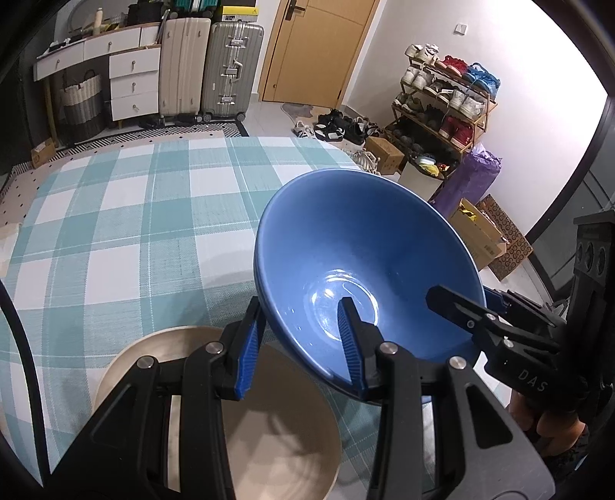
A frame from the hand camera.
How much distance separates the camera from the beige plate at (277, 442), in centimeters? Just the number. 16.1
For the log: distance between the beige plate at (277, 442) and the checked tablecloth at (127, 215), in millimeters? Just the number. 364
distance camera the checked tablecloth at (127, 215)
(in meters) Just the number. 0.292
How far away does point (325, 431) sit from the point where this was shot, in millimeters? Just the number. 168
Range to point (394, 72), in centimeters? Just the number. 184.6
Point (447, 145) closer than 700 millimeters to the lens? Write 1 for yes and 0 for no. 0
